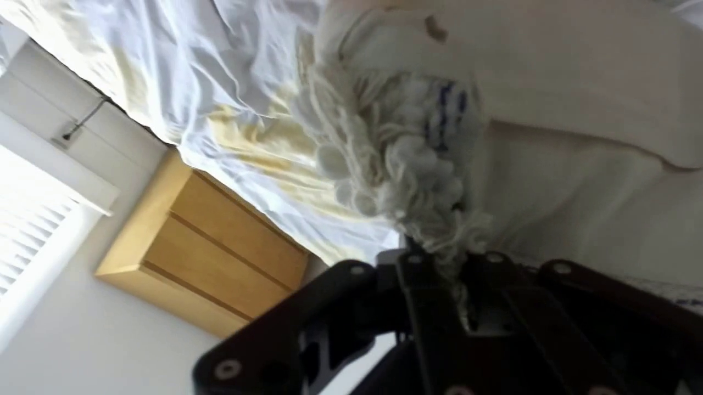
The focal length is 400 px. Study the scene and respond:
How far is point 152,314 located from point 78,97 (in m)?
1.211

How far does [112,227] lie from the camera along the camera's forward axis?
6.896ft

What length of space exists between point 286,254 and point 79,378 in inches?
43.08

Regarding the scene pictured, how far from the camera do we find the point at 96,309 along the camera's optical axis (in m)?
1.927

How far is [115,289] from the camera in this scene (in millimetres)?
2010

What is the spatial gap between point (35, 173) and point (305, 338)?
7.618 feet

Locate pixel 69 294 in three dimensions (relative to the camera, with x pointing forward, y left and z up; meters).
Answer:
(1.867, 1.320, -0.440)

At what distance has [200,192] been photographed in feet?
6.366

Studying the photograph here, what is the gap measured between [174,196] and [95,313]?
685 millimetres

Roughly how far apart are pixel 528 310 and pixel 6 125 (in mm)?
2434

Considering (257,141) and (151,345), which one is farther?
(151,345)

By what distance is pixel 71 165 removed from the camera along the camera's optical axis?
6.632 feet

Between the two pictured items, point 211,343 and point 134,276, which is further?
point 211,343

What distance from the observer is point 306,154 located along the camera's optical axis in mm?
784

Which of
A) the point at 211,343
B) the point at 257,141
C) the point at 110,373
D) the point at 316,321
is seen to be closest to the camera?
the point at 316,321

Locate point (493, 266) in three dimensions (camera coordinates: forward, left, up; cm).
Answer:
(12.3, -4.2, -2.0)

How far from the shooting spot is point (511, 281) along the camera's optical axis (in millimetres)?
114

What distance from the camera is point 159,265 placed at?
67.98 inches

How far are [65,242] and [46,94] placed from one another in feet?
2.500

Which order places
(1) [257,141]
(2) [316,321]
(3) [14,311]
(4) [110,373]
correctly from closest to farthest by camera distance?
(2) [316,321] → (1) [257,141] → (3) [14,311] → (4) [110,373]

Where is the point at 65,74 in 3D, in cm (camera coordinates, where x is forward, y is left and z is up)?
(209.9, 150.4, 65.2)

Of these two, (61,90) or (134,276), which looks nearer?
(134,276)

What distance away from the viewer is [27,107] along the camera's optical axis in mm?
1950
